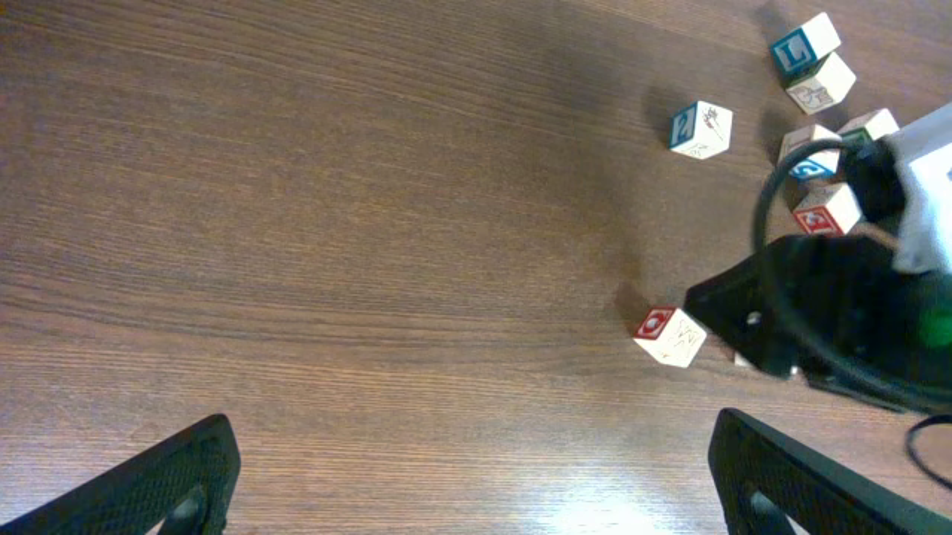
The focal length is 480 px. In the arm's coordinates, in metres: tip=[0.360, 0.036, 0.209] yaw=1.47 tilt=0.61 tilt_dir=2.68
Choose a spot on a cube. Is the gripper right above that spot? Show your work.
Cube: pixel (702, 121)
Spot straight below the gripper: (390, 356)
Offset right in the picture ≈ 0.215 m
Offset up in the picture ≈ 0.169 m
Picture right, in the arm's axes = (cos(yaw), sin(yaw)) = (cos(1.47), sin(1.47)) = (0.101, 0.995)
Picture up, in the arm's axes = (-sin(yaw), cos(yaw)) = (-0.995, 0.101)
Move = offset right × picture right + offset up × picture up = 0.215 × (0.101, 0.995) + 0.169 × (-0.995, 0.101) = (-0.146, 0.231) m
Target = tip + move = (0.360, 0.036) + (-0.146, 0.231) = (0.214, 0.267) m
Length of the move = √((-0.146)² + 0.231²) = 0.273 m
Lined up (within 0.02 m)? 0.273 ≥ 0.02, so no
